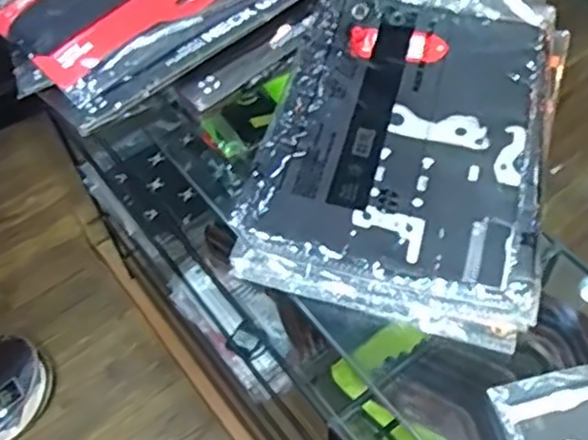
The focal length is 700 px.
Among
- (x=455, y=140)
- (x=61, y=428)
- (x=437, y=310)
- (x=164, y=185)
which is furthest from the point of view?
(x=61, y=428)

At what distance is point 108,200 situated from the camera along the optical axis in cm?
130.7

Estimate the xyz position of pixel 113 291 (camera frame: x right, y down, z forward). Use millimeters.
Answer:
(-452, 179, 1766)

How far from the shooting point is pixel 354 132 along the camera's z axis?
511 millimetres

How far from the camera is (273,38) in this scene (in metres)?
0.575

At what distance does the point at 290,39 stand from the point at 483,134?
0.180m

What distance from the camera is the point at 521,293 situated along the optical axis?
43.6 cm

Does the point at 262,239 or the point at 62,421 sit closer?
the point at 262,239

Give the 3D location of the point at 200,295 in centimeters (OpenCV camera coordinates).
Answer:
(-15.2, 12.2, 114.2)

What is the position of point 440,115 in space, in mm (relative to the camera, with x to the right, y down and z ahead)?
(108, -78, 518)

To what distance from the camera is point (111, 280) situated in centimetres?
177.3

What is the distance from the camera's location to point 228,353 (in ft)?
3.599

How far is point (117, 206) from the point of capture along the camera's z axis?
4.248ft

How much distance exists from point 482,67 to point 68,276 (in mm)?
1478

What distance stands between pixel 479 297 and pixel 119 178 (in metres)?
0.957

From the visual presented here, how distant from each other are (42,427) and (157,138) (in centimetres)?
80.2

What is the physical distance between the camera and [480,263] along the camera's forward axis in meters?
0.448

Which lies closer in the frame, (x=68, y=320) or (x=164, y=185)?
(x=164, y=185)

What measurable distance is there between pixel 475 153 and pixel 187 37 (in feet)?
0.793

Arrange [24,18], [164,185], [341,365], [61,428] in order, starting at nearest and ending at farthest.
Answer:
[24,18] → [341,365] → [164,185] → [61,428]

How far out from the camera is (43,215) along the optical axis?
1985mm

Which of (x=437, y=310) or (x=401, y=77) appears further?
(x=401, y=77)

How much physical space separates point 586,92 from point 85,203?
1472mm
